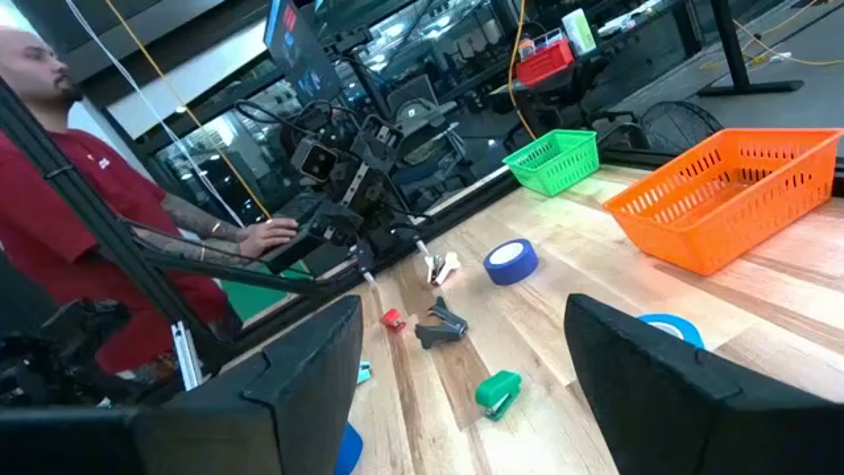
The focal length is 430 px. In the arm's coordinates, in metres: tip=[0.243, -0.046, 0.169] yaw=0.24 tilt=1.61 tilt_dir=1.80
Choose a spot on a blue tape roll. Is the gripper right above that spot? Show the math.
Blue tape roll: at (511, 263)
Spot straight below the gripper: below the image
Gap right in the image: about 0.007 m
Gap up in the image: about 0.360 m
Image right, in the arm's axes = (cos(yaw), sin(yaw)) = (cos(0.24), sin(0.24)) = (0.971, 0.238)
Image up, in the arm's axes = (-sin(yaw), cos(yaw)) = (-0.238, 0.971)
Move = gap right * image right + gap up * image up = 0.007 * (0.971, 0.238) + 0.360 * (-0.238, 0.971) = (-0.079, 0.351) m
New position = tip + move = (0.243, -0.046) + (-0.079, 0.351) = (0.164, 0.305) m
Distance to move = sqrt((-0.079)^2 + 0.351^2) = 0.360 m
Lined up (within 0.02 m)? 0.360 >= 0.02, so no
